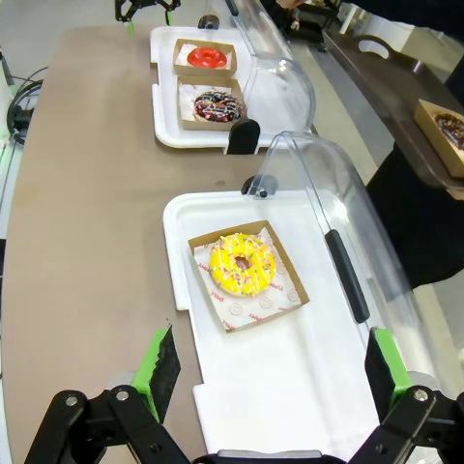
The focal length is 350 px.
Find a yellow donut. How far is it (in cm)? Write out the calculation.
Pixel: (241, 260)
Edge pixels: (210, 262), (274, 266)
Apparent span = √((274 - 210)² + (266 - 262)²) = 64 px
Real span ≈ 9.2 cm
Distance from the camera = focal length × real span / apparent span = 350 × 9.2 / 64 = 50.3 cm
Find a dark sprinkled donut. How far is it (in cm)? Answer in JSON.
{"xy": [216, 105], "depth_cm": 62.4}
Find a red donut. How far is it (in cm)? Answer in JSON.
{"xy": [202, 57], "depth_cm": 71.7}
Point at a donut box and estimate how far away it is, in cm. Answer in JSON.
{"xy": [185, 47], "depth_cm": 75.3}
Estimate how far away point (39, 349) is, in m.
0.371
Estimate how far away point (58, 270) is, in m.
0.433
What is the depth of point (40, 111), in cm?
56.2
